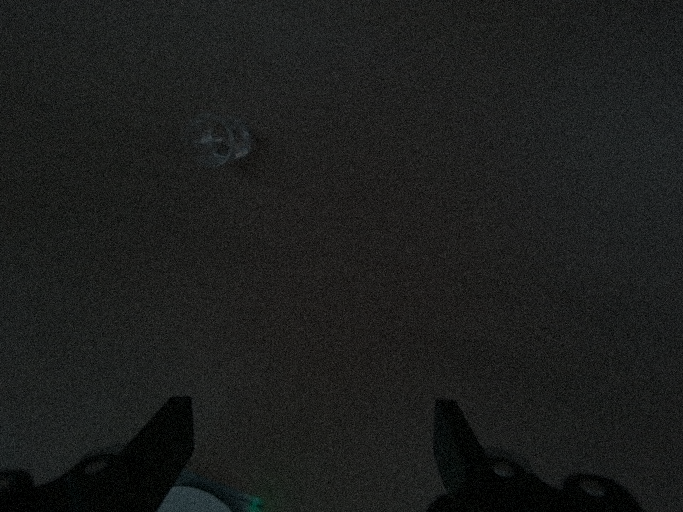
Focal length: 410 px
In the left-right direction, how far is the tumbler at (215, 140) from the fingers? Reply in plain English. About 12.4 cm left, I think.
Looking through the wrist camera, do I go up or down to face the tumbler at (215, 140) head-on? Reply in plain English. Up, as the camera sees it.
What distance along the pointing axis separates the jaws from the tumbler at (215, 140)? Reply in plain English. 29.4 cm more.
